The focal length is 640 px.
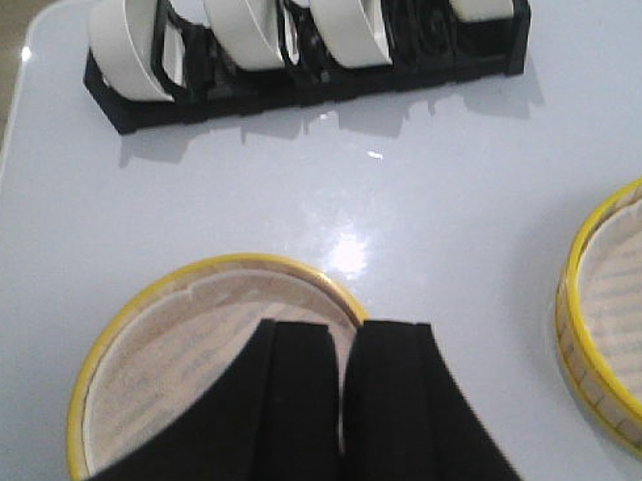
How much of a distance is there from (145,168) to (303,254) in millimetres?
188

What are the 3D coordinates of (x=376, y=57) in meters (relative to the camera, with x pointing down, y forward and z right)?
(-0.167, 0.581, 0.050)

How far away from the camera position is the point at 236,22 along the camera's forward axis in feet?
1.841

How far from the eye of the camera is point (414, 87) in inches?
24.30

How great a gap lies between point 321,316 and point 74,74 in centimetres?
40.9

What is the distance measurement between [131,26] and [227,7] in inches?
3.44

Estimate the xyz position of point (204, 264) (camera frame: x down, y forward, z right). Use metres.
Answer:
(0.019, 0.498, -0.090)

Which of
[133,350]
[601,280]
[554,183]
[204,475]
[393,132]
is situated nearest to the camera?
[204,475]

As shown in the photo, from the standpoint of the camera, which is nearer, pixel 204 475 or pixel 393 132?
pixel 204 475

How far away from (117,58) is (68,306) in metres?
0.221

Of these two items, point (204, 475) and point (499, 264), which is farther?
point (499, 264)

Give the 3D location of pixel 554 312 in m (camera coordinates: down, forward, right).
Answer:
(0.055, 0.492, 0.180)

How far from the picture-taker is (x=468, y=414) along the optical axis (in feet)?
0.292

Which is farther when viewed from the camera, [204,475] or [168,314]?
[168,314]

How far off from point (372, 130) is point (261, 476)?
1.800 ft

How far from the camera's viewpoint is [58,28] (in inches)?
29.16

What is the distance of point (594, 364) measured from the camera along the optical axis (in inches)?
15.82

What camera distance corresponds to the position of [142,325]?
1.646 feet

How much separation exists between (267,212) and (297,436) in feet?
1.650

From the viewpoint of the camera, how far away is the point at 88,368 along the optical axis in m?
0.469

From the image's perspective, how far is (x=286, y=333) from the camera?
0.109 m

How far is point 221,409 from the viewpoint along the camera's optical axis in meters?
0.085

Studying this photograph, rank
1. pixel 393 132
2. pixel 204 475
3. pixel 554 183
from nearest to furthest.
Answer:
pixel 204 475
pixel 554 183
pixel 393 132
